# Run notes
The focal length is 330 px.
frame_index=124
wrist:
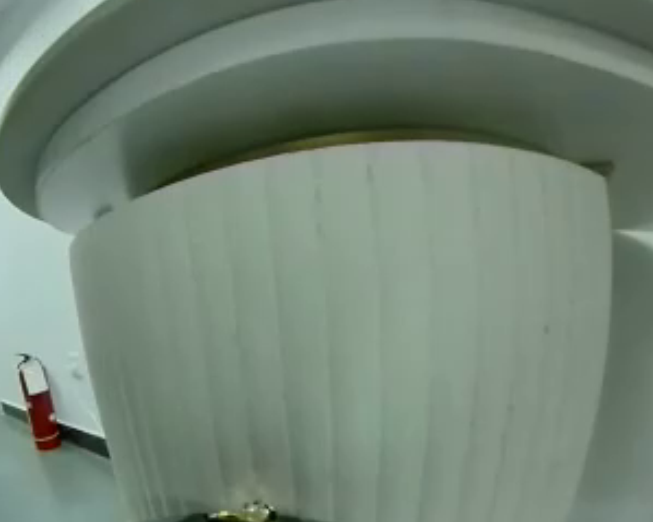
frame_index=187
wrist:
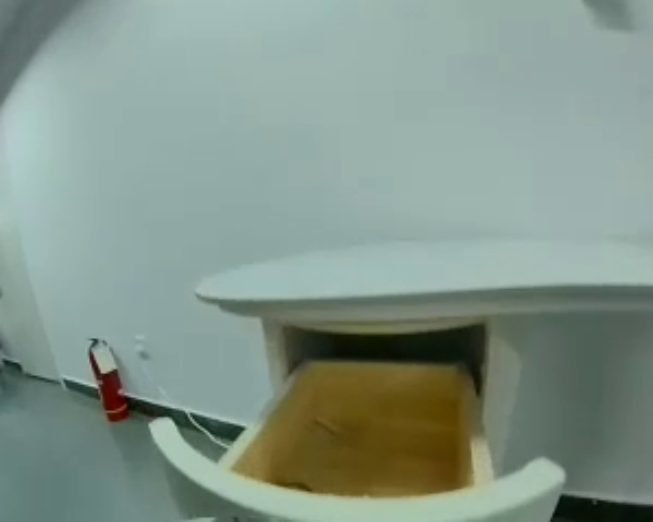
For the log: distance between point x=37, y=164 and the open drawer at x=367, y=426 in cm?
217.7
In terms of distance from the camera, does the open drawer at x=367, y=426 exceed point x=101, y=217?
No.
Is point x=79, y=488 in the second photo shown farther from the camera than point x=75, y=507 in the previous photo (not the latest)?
Yes.
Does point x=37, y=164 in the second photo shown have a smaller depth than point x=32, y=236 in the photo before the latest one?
No.
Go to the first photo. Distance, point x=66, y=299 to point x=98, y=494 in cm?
76.9
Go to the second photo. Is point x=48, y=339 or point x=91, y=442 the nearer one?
point x=91, y=442
